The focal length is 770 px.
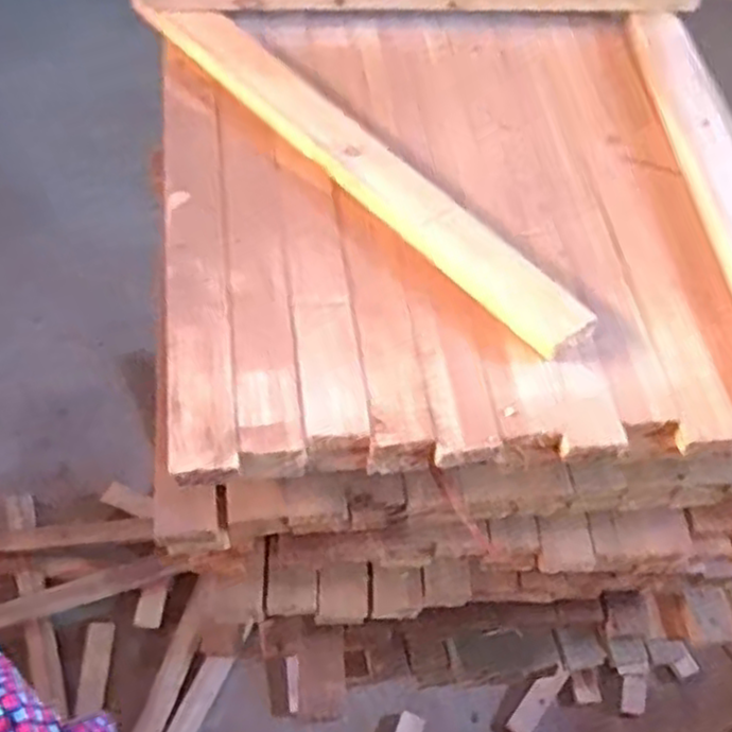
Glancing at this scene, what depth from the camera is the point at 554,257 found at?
59.8cm

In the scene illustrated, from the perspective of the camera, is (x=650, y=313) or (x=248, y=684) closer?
(x=650, y=313)

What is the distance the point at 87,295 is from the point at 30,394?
31.3 cm

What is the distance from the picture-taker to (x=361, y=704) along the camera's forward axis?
132.8cm

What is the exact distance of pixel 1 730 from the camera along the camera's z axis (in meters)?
0.338

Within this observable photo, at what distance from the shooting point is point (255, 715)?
1338mm

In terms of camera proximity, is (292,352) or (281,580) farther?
(281,580)

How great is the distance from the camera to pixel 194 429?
1.609 feet

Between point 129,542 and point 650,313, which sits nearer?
point 650,313

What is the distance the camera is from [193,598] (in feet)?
4.524

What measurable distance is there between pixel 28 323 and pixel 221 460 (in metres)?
1.552

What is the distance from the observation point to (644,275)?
0.593 metres

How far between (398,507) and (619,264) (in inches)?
9.82

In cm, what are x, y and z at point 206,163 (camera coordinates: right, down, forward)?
(-12.2, -15.2, 63.9)

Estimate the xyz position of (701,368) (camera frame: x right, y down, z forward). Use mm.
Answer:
(236, 4, 539)

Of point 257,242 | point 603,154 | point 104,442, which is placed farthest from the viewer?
point 104,442

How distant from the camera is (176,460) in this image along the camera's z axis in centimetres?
47.2

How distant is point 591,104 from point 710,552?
0.398m

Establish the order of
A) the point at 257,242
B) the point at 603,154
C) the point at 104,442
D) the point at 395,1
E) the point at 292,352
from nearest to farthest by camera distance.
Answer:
1. the point at 292,352
2. the point at 257,242
3. the point at 603,154
4. the point at 395,1
5. the point at 104,442

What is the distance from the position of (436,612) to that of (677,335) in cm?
32.6

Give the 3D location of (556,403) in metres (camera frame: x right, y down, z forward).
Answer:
(0.128, 0.027, 0.515)

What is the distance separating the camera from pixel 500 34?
758 mm

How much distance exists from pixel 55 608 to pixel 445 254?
45.62 inches
